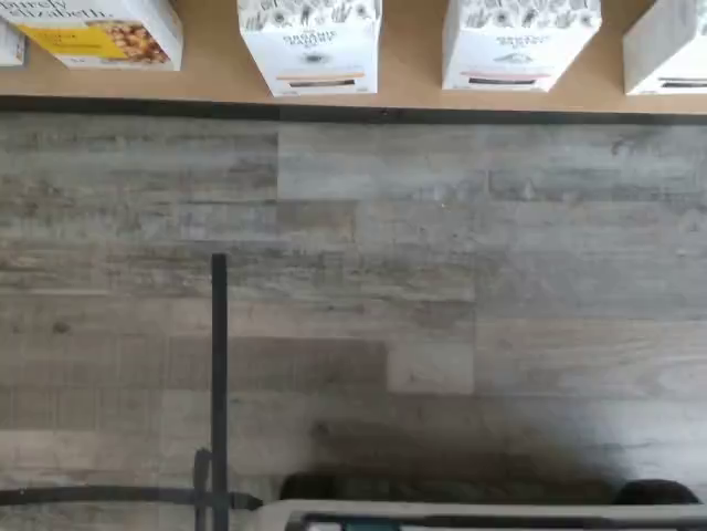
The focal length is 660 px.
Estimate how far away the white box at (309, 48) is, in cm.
61.9
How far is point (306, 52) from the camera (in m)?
0.630
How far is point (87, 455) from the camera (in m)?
0.826
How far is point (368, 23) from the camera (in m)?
0.583
